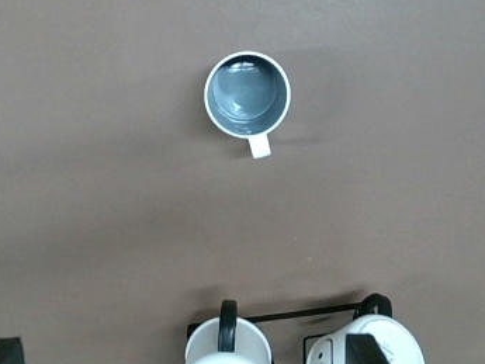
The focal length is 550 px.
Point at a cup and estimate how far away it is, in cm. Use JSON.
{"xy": [248, 87], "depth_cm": 60.2}
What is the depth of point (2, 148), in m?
0.632
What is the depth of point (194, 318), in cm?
66.2
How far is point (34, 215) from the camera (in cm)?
64.6
